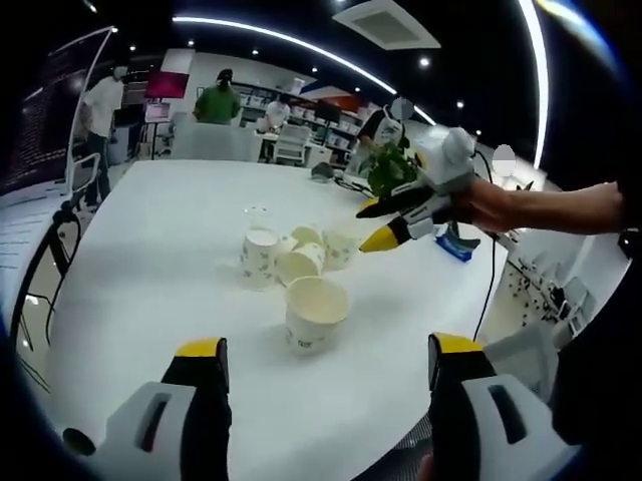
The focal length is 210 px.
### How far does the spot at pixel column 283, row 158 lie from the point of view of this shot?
2.732 metres.

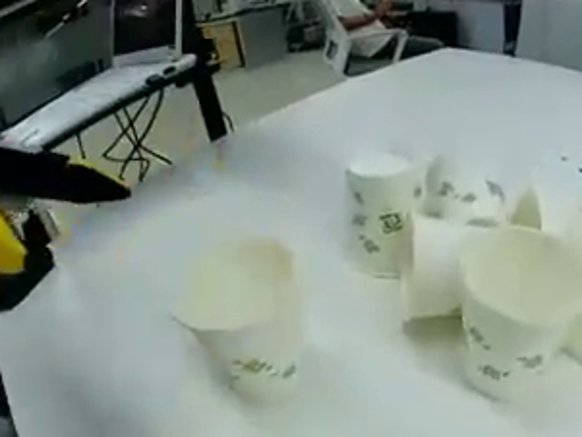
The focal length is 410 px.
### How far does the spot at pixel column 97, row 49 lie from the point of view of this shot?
4.779 metres.

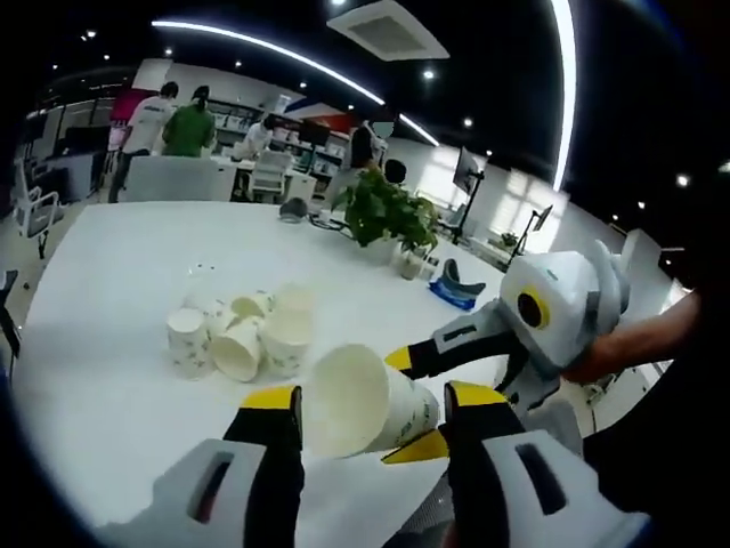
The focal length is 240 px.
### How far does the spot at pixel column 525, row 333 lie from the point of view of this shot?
0.144 metres.

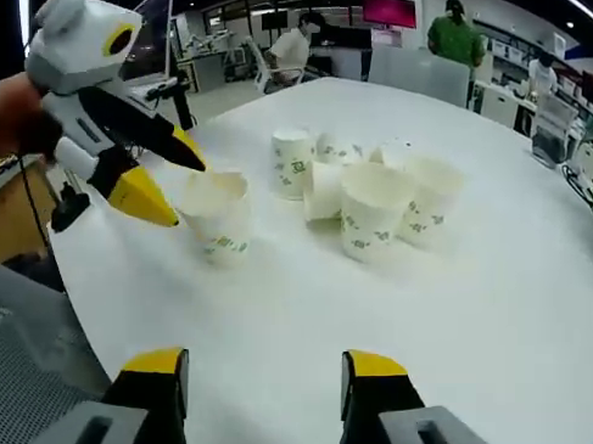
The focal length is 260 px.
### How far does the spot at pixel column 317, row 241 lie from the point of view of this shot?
0.291 metres.

